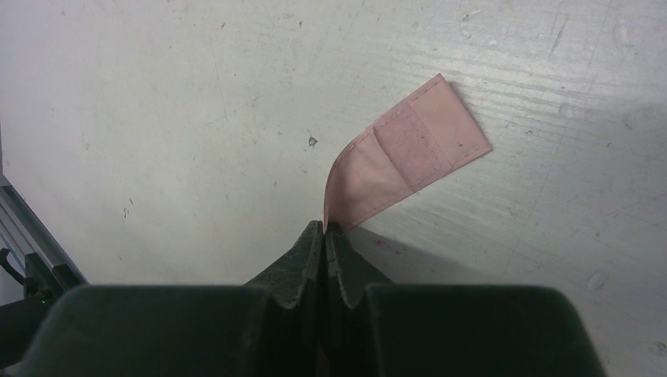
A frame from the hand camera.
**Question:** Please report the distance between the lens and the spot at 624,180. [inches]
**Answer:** 3.6 inches

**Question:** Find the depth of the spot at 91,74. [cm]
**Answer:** 28.1 centimetres

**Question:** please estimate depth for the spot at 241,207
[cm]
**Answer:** 18.8 centimetres

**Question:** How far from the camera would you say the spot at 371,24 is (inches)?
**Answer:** 5.2 inches

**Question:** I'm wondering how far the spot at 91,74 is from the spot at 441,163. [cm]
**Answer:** 30.0 centimetres

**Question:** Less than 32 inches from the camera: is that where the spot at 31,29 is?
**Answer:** yes

